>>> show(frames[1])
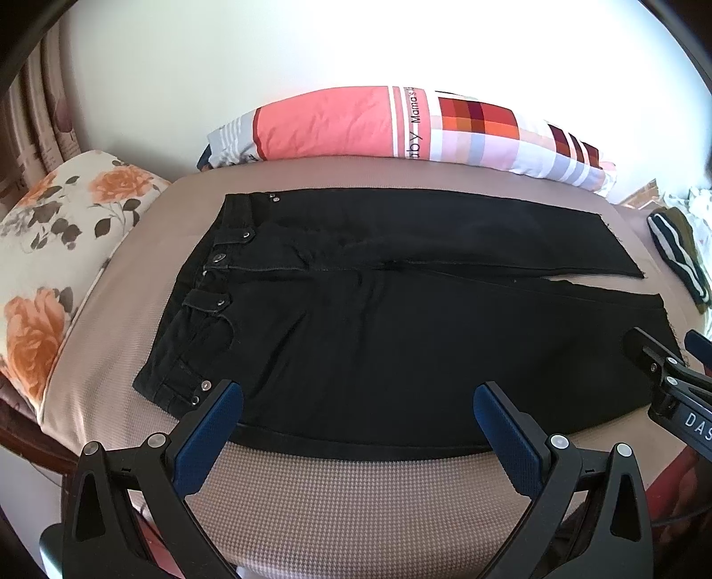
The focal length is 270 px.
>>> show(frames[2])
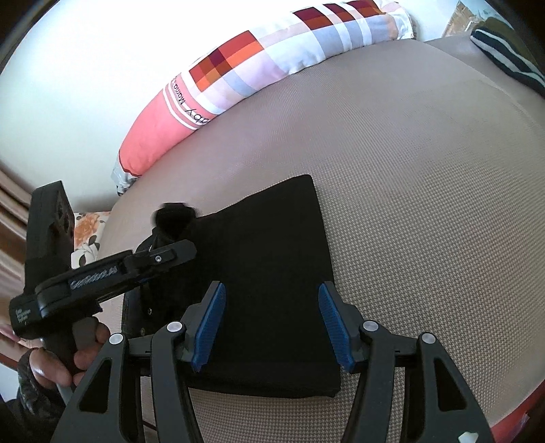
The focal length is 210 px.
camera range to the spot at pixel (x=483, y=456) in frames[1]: 7.2in
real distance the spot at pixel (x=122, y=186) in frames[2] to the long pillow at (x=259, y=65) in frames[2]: 24.6in
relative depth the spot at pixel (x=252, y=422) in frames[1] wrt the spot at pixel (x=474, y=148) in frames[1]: -10.0in
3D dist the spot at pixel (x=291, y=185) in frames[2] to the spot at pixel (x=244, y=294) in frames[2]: 4.6in
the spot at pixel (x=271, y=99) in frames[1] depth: 19.2in
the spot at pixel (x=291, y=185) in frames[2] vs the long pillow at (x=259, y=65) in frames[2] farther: the long pillow at (x=259, y=65) in frames[2]
